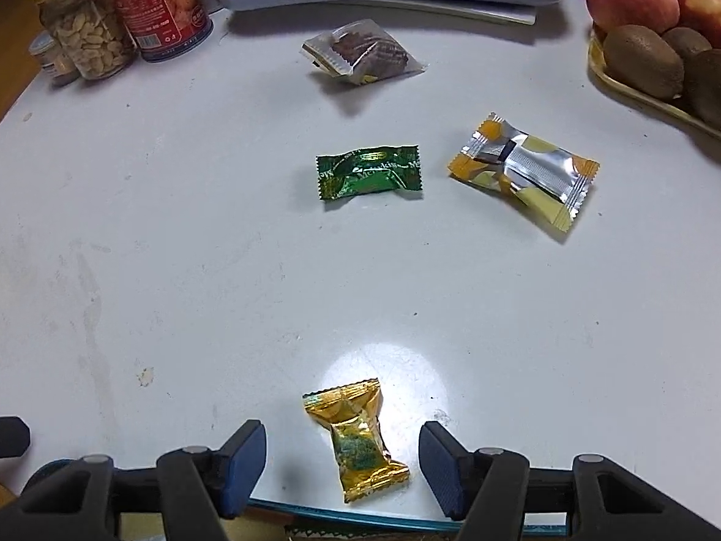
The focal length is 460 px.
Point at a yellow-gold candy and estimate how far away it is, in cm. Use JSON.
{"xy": [348, 410], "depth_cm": 19.4}
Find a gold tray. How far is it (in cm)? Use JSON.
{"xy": [596, 59], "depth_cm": 26.8}
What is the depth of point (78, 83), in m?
0.372
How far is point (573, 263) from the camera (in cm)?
22.0
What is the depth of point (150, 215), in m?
0.274
